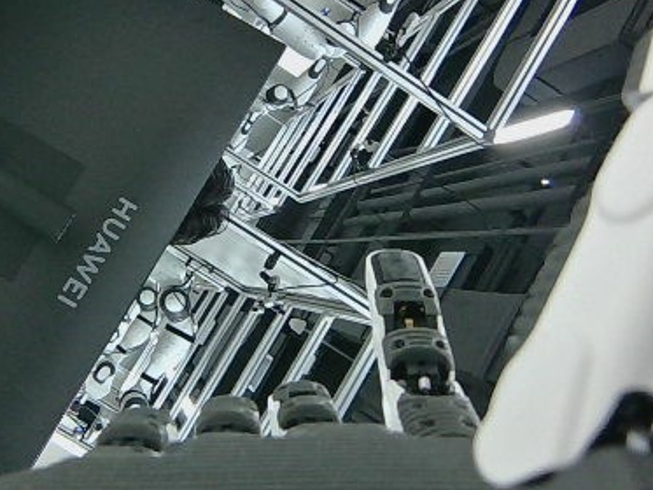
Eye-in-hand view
> dist the spot at pixel [585, 261] to the spot at pixel [648, 100] in millimetres?
20 millimeters
> Distance of the spot at pixel [72, 231] from the lens in millimetres?
702 millimeters
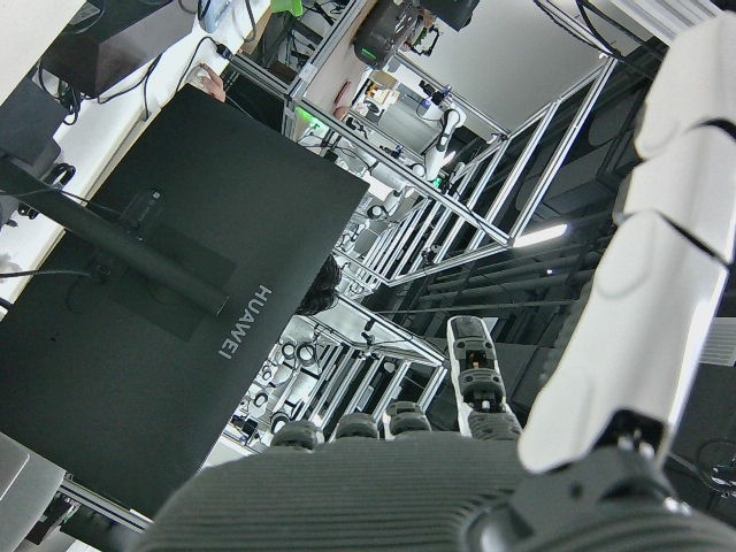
> dist the spot at pixel [665, 211] to the spot at pixel [155, 124] in millimetres?
795 millimeters
> Distance of the spot at pixel [454, 337] from the lens in millimetres?
292 millimeters
